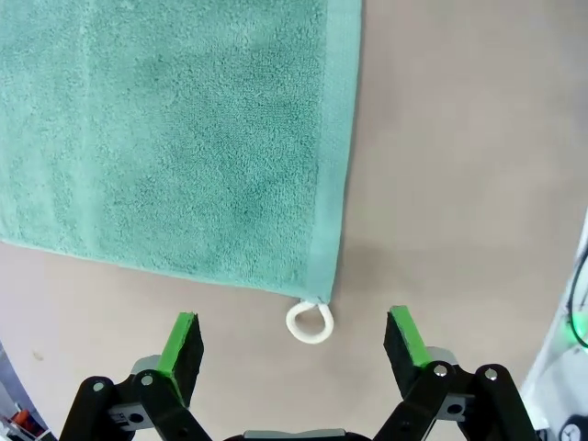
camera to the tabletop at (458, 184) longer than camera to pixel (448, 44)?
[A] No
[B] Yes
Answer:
B
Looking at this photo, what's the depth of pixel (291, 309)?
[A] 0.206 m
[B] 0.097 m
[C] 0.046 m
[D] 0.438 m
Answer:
A
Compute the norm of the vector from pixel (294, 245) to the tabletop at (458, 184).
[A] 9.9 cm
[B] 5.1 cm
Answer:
A
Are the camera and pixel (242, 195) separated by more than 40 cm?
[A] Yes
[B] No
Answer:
B
